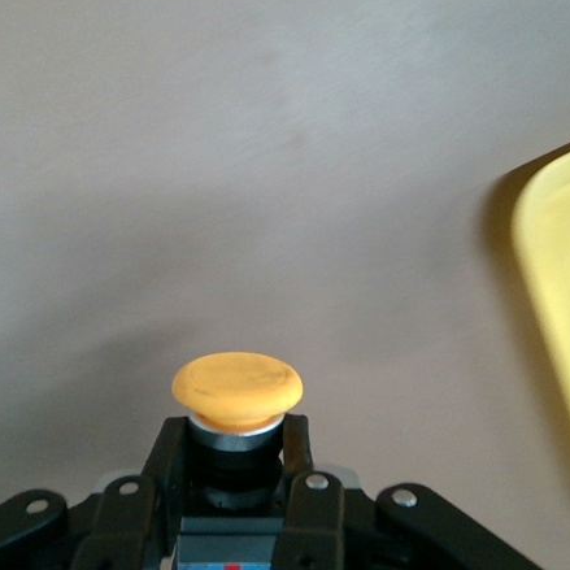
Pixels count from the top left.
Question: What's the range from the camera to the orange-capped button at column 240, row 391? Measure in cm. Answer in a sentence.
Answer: The distance from the camera to the orange-capped button at column 240, row 391 is 14.4 cm.

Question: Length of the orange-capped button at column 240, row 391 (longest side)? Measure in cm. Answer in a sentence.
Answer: Lengthwise, the orange-capped button at column 240, row 391 comes in at around 3.8 cm.

